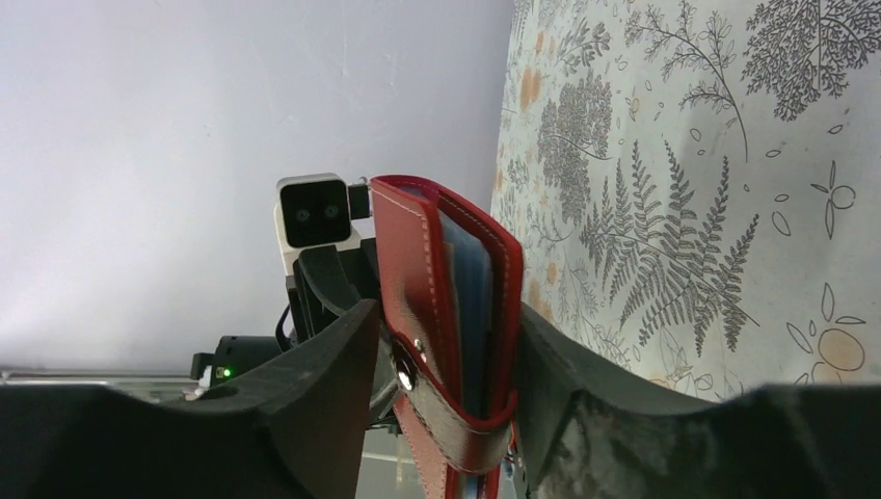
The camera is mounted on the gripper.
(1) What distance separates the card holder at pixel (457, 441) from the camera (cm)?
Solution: 12 cm.
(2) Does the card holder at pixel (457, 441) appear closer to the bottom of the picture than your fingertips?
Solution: Yes.
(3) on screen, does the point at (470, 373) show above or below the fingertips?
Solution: Below.
